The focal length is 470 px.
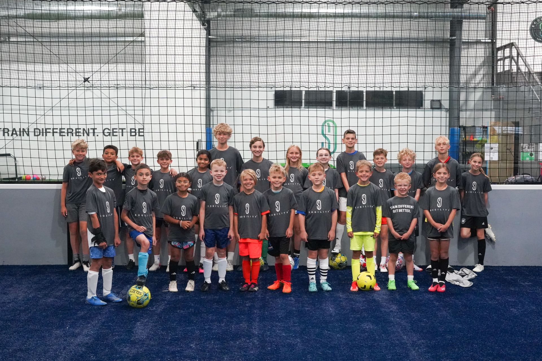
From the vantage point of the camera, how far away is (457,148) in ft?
28.1

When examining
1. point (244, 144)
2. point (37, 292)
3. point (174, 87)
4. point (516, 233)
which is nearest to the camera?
point (37, 292)

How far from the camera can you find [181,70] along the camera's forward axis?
816cm

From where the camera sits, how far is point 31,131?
27.0 feet

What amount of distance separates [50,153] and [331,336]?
22.1ft

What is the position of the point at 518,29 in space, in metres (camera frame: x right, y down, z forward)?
(4.48, -2.74, 8.59)

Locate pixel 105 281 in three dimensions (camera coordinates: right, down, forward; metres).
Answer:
(-1.57, 0.95, 4.49)

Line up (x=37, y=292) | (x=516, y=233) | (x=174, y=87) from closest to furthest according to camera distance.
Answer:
(x=37, y=292)
(x=516, y=233)
(x=174, y=87)

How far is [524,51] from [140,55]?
7.16m

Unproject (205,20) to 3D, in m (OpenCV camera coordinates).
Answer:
(-1.18, -2.91, 8.61)

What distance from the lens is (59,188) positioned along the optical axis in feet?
19.8

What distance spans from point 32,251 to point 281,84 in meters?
5.14

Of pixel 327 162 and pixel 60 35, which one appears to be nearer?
pixel 327 162

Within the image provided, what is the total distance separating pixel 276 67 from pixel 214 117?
150 cm

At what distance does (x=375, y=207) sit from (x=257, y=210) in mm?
1217

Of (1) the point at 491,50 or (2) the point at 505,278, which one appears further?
(1) the point at 491,50

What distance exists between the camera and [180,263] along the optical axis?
19.9 ft

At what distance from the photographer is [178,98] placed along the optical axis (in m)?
8.13

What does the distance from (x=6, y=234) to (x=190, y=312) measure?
3.27m

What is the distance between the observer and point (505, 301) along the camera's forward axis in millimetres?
4535

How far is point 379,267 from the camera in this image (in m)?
5.83

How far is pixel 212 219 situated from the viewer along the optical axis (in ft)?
16.1

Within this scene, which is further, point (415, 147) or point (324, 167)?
point (415, 147)
